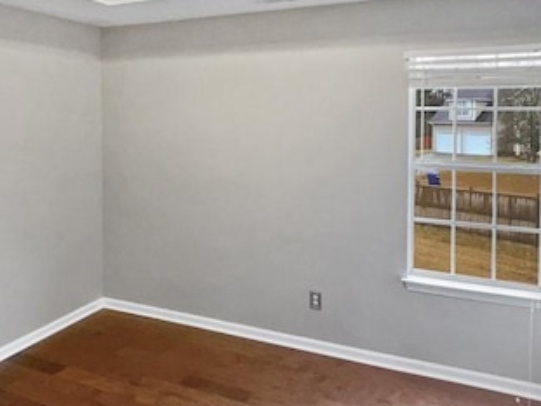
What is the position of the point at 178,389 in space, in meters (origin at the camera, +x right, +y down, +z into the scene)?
(-0.54, 1.11, 3.59)

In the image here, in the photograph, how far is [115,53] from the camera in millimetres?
4769

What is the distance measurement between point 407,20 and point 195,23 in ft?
4.69

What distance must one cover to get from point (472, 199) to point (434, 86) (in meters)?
0.71

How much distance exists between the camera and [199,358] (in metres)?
4.08

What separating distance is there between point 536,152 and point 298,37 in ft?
5.14

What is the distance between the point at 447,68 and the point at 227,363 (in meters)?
2.19

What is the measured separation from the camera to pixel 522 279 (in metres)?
3.95

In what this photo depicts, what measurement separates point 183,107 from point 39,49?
1087 millimetres

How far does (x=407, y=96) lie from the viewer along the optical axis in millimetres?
3983

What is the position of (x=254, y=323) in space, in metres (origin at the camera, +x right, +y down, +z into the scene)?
(-0.12, 0.87, 4.50)

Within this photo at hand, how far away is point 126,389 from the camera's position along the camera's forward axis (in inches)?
139

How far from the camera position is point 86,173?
4.67 m

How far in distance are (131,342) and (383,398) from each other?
1746 mm

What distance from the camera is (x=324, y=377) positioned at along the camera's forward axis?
3.91m

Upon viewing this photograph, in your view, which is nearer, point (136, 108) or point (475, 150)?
point (475, 150)

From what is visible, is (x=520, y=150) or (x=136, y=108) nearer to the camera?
(x=520, y=150)

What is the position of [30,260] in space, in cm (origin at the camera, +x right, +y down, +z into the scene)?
(-164, 39, 407)

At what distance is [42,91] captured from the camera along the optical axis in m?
4.12

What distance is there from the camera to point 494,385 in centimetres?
387

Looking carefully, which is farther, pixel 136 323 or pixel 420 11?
pixel 136 323
